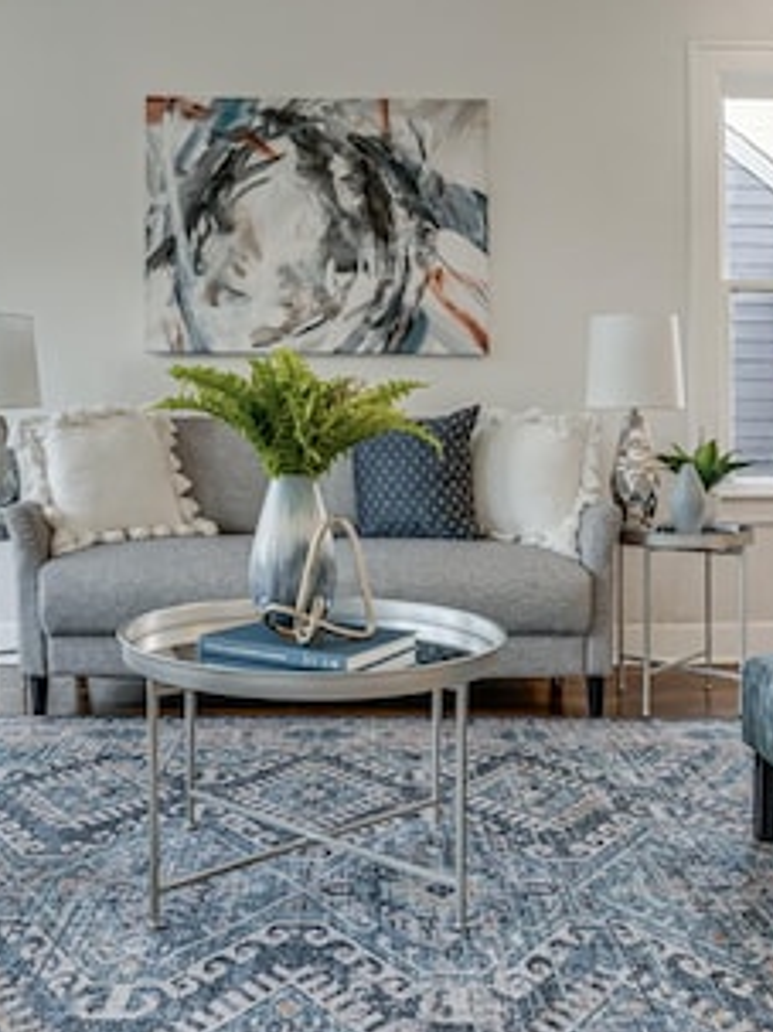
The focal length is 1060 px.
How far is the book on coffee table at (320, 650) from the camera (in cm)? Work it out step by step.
Opposite edges: (198, 640), (415, 652)
True span: about 38.7 cm
Span in pixels = sqrt((415 - 198)^2 + (652 - 640)^2) = 217 px
Distance from the camera = focal length * true span / span in pixels = 1060 * 38.7 / 217 = 189.0 cm
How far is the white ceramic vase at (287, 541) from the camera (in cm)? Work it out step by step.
Opposite edges: (287, 474), (287, 608)
True span: about 26.2 cm
Span in pixels = 608 - 474 = 134 px
Distance from the camera = focal length * true span / span in pixels = 1060 * 26.2 / 134 = 207.3 cm
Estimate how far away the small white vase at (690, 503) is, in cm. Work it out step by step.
Opposite edges: (688, 463), (687, 535)
True span: about 23.3 cm
Span in pixels = sqrt((688 - 687)^2 + (535 - 463)^2) = 72 px
Distance from the camera = focal length * true span / span in pixels = 1060 * 23.3 / 72 = 343.0 cm
